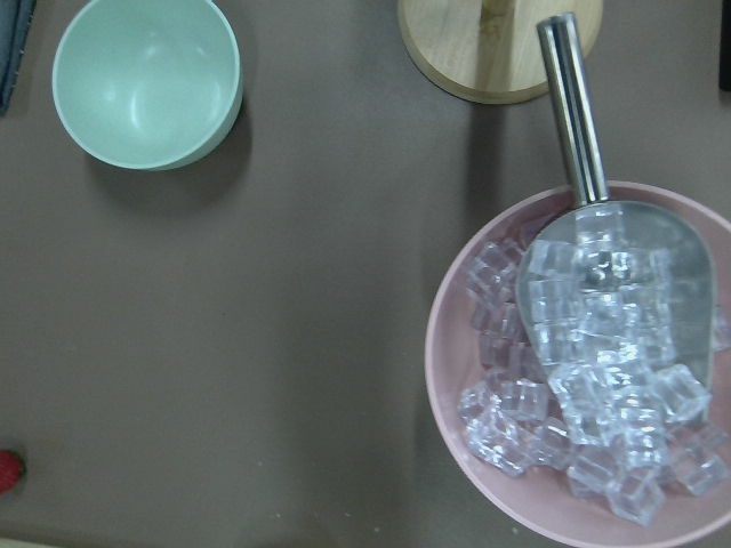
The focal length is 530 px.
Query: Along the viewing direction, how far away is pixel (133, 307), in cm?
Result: Somewhere near 40.9 centimeters.
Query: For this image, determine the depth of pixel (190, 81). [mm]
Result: Somewhere near 410 millimeters.
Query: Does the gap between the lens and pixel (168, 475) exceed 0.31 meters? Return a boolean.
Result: true
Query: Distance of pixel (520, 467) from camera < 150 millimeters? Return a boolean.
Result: false
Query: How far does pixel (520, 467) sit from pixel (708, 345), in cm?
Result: Looks like 12.6 centimeters.
